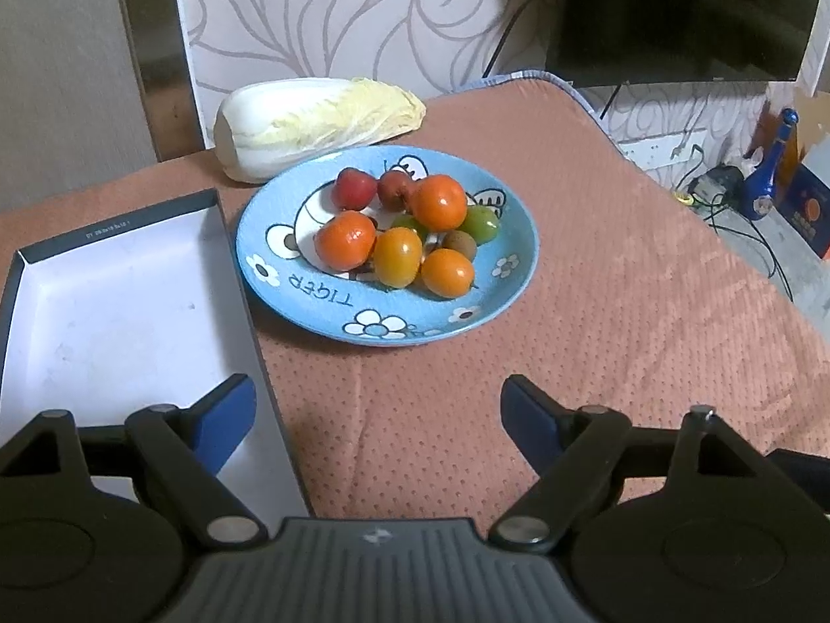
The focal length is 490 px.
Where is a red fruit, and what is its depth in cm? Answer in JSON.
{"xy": [356, 189], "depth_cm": 35.4}
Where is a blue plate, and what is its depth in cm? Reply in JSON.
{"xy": [352, 308], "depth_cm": 30.5}
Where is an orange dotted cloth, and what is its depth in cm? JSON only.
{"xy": [637, 314], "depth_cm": 30.1}
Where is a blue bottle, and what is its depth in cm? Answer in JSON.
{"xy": [758, 189], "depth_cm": 92.1}
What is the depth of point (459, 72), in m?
0.629
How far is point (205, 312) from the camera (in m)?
0.303
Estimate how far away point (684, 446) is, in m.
0.075
